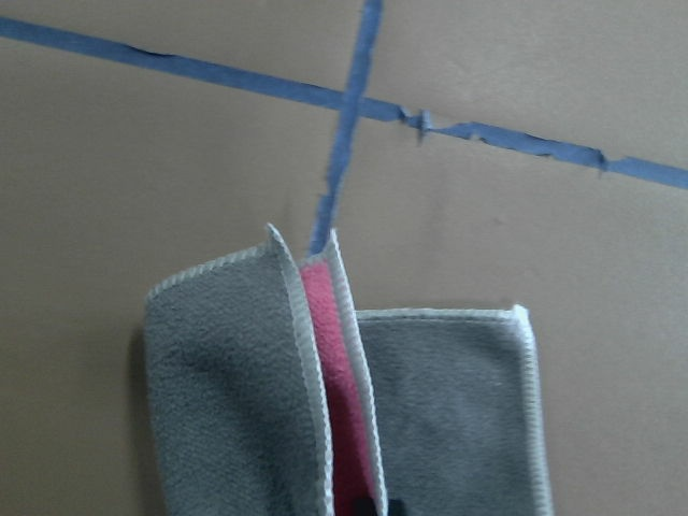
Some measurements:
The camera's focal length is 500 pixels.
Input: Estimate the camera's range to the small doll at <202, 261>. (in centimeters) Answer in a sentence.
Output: I can't spot any small doll.
Input: Give a pixel on the pink strip, and its distance along the optical axis in centimeters.
Output: <341, 398>, 18.0cm
Input: Straight-line distance, the point at <94, 29> to the point at <634, 74> in centimeters? Answer in a sentence.
Output: The segment joining the point at <94, 29> and the point at <634, 74> has a length of 27.2cm.
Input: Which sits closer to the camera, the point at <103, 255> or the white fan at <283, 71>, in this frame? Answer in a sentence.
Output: I can't spot any white fan.
